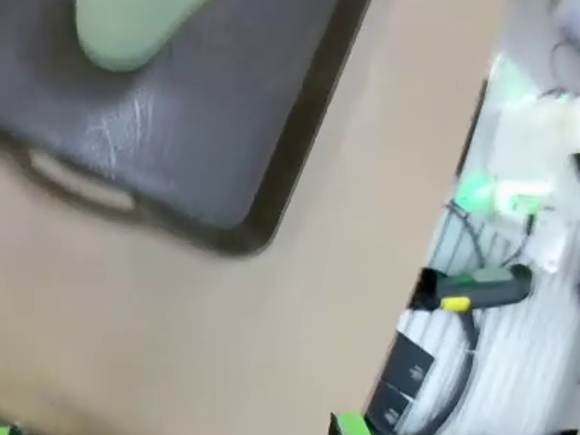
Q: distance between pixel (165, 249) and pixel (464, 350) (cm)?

48.2 cm.

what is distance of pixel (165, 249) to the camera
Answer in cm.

40.4 cm.

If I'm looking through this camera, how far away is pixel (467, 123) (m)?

0.534 m.

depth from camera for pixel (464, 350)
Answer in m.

0.715 m.

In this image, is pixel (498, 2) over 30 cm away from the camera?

Yes.

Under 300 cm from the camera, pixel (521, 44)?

Yes.

